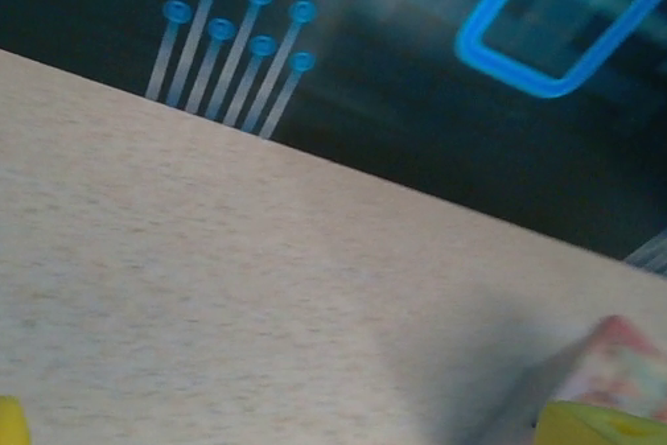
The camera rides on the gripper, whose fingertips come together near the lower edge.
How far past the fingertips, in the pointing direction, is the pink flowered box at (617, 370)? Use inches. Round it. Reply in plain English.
Along the gripper's pointing direction, the pink flowered box at (617, 370) lies ahead of the fingertips by 8 inches.
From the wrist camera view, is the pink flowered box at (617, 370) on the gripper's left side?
no
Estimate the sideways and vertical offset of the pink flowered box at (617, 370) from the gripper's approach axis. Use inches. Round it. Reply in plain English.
The alignment correction needed for the pink flowered box at (617, 370) in the gripper's frame is 9 inches right and 6 inches down.
